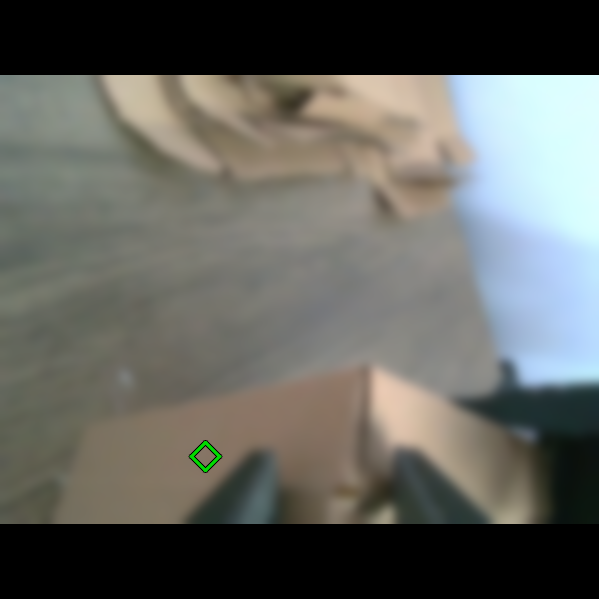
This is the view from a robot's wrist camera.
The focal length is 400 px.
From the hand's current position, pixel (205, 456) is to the left.
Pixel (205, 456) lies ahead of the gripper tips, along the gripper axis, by three centimetres.
